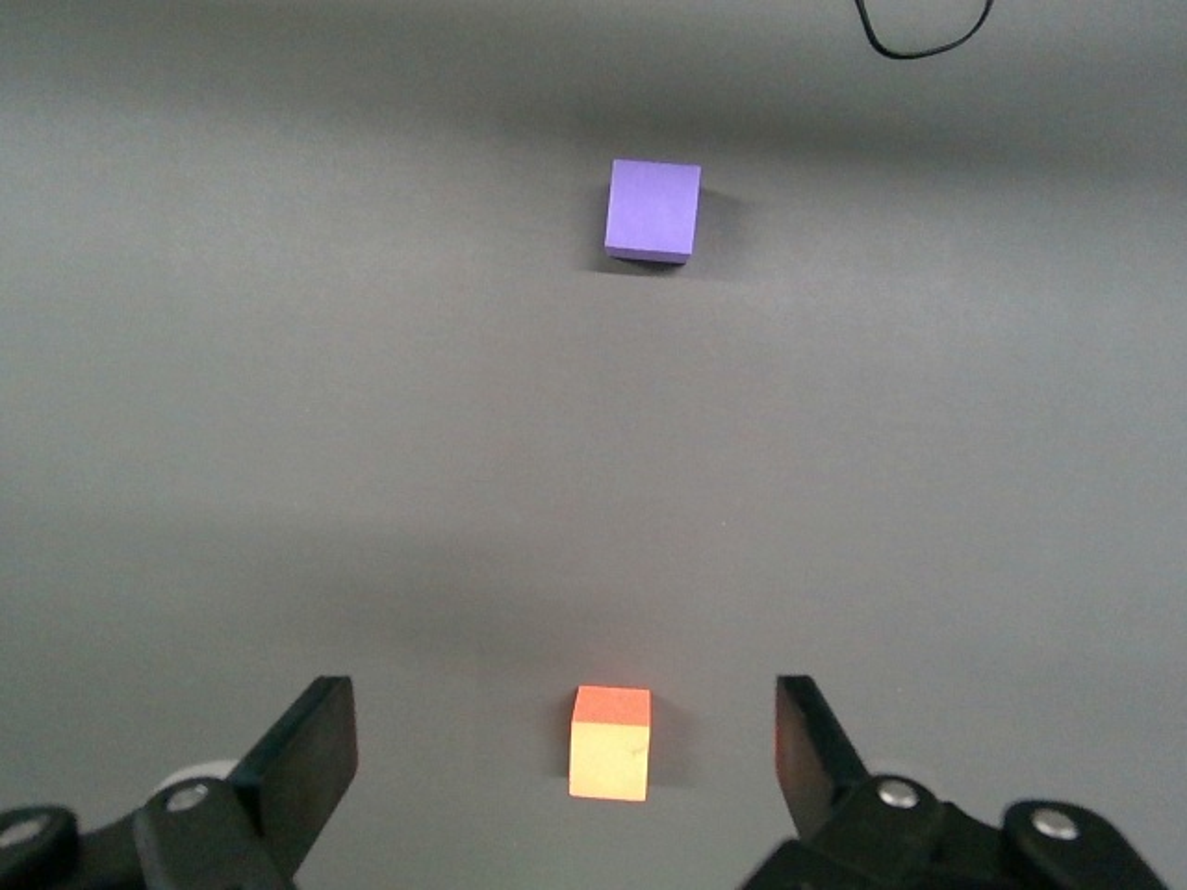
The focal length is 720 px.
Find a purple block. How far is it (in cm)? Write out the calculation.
Pixel: (653, 208)
Edge pixels: (606, 207), (697, 216)
Size in the image = sqrt((697 - 606)^2 + (216 - 207)^2) = 91 px
True size: about 6.3 cm
Depth = focal length * true size / size in the image = 720 * 6.3 / 91 = 49.8 cm
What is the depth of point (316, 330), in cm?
58.2
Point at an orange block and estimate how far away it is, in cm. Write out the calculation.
Pixel: (611, 744)
Edge pixels: (606, 800), (613, 686)
Size in the image = sqrt((613 - 606)^2 + (800 - 686)^2) = 114 px
True size: about 8.7 cm
Depth = focal length * true size / size in the image = 720 * 8.7 / 114 = 54.9 cm
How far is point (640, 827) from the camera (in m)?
0.620
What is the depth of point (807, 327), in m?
0.557
